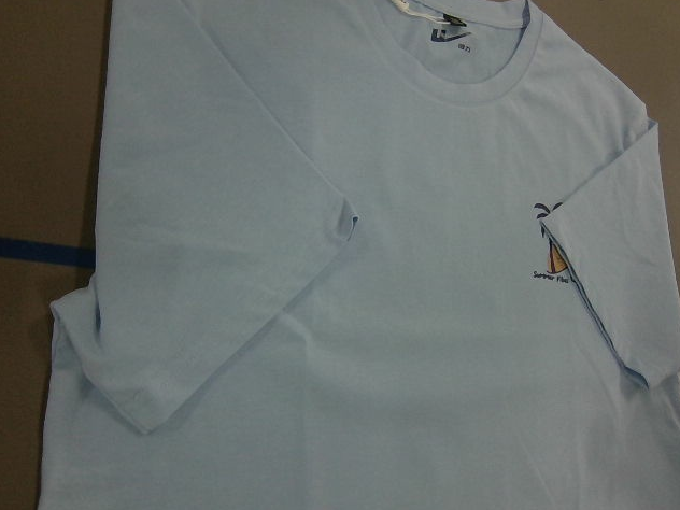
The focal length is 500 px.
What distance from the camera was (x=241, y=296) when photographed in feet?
0.96

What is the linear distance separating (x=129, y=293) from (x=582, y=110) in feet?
1.35

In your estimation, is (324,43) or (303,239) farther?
(324,43)

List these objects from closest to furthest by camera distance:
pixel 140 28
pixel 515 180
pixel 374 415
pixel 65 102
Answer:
pixel 65 102 < pixel 140 28 < pixel 374 415 < pixel 515 180

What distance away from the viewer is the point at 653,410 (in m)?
0.45

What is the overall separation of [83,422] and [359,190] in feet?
0.69

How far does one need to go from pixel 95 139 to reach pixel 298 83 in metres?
0.13

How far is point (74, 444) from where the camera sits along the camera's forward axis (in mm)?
245

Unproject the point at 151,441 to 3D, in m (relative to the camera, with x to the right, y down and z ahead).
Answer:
(-0.099, 0.098, 0.261)

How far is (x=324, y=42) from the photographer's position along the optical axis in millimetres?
342

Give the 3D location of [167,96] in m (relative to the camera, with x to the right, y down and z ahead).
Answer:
(-0.100, -0.092, 0.290)

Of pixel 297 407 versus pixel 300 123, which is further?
pixel 300 123

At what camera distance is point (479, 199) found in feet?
1.27

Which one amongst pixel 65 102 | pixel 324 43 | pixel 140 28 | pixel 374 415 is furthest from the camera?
pixel 324 43

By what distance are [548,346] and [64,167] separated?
1.170 ft

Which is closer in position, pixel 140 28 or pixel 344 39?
pixel 140 28

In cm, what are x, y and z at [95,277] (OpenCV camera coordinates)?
(-12.7, 1.1, 25.9)

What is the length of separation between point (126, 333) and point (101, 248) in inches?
1.82

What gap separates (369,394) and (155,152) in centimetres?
19.6

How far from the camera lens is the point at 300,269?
311 millimetres

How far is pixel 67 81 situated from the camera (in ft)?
0.88

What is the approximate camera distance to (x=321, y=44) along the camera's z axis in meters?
0.34

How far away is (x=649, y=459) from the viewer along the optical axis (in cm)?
43.3
